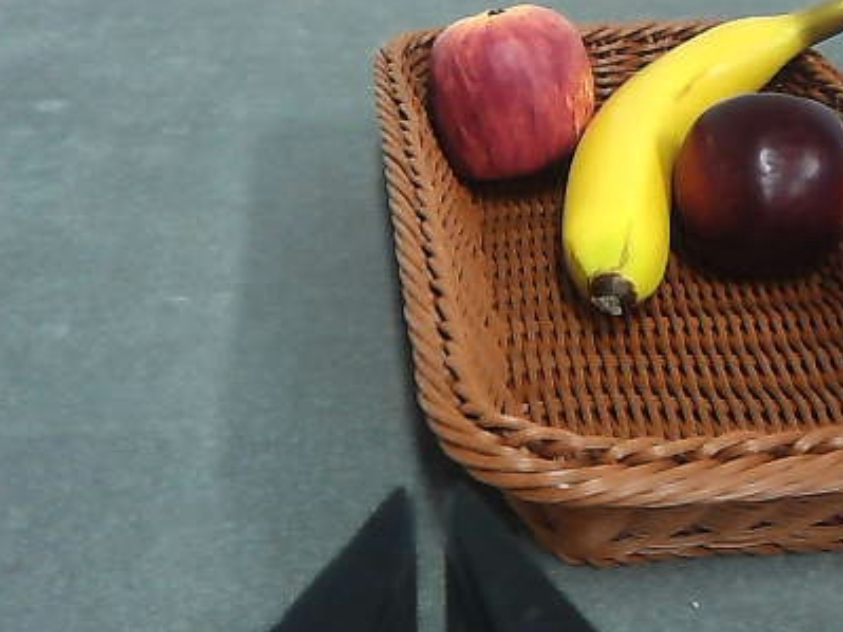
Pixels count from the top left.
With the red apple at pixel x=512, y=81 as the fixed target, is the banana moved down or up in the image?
Up.

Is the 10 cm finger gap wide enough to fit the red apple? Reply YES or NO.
YES.

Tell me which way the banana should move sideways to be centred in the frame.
Left.

